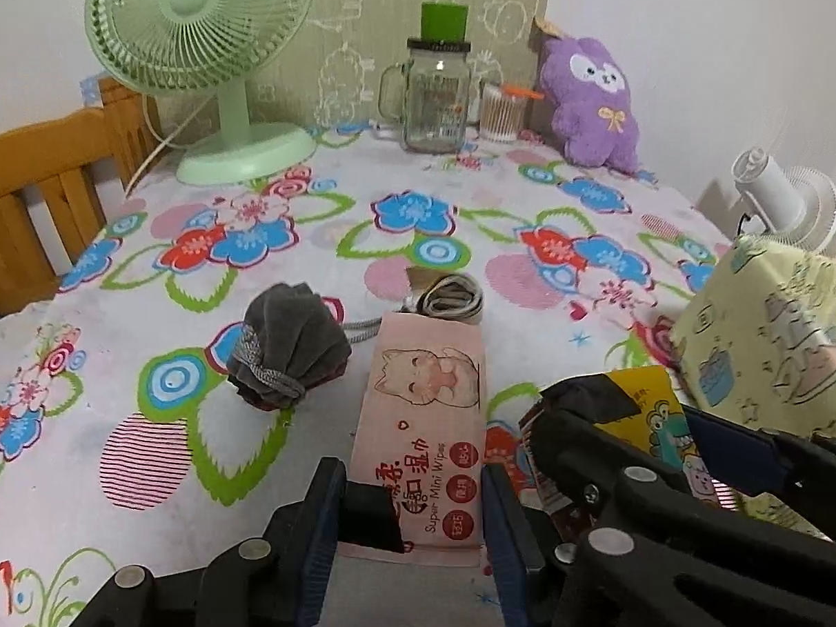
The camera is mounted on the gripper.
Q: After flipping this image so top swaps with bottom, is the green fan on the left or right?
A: left
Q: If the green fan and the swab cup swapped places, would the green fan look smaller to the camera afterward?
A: yes
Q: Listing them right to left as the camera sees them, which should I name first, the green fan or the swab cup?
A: the swab cup
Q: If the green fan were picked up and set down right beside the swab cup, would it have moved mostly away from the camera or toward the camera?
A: away from the camera
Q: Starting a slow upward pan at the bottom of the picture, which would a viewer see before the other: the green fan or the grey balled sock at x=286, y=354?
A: the grey balled sock
